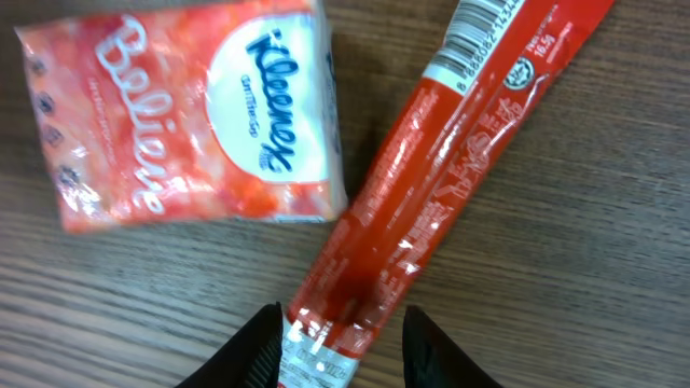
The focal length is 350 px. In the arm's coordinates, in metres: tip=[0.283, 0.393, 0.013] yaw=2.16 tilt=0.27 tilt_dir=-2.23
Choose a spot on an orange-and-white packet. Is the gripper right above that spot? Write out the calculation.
Orange-and-white packet: pixel (515, 39)
Spot straight below the gripper: (343, 307)
Offset right in the picture ≈ 0.045 m
Offset up in the picture ≈ 0.075 m
Picture right, in the arm's axes = (cos(yaw), sin(yaw)) = (cos(2.16), sin(2.16)) = (-0.556, 0.831)
Picture up, in the arm's axes = (-sin(yaw), cos(yaw)) = (-0.831, -0.556)
Move = offset right × picture right + offset up × picture up = 0.045 × (-0.556, 0.831) + 0.075 × (-0.831, -0.556) = (-0.087, -0.004) m
New position = tip + move = (0.283, 0.393) + (-0.087, -0.004) = (0.196, 0.389) m
Distance to move = √((-0.087)² + (-0.004)²) = 0.087 m
Lined up (within 0.02 m)? 0.087 ≥ 0.02, so no
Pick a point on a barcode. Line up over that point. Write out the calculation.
Barcode: pixel (482, 17)
Spot straight below the gripper: (343, 307)
Offset right in the picture ≈ 0.036 m
Offset up in the picture ≈ 0.081 m
Picture right, in the arm's axes = (cos(yaw), sin(yaw)) = (cos(2.16), sin(2.16)) = (-0.556, 0.831)
Picture up, in the arm's axes = (-sin(yaw), cos(yaw)) = (-0.831, -0.556)
Move = offset right × picture right + offset up × picture up = 0.036 × (-0.556, 0.831) + 0.081 × (-0.831, -0.556) = (-0.087, -0.015) m
New position = tip + move = (0.283, 0.393) + (-0.087, -0.015) = (0.196, 0.378) m
Distance to move = √((-0.087)² + (-0.015)²) = 0.088 m
Lined up to begin with (within 0.02 m)? 0.088 ≥ 0.02, so no
